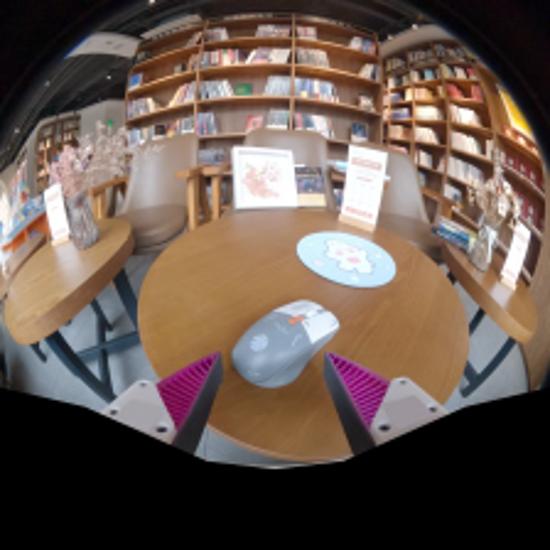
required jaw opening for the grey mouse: 6 cm
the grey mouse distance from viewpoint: 18 cm
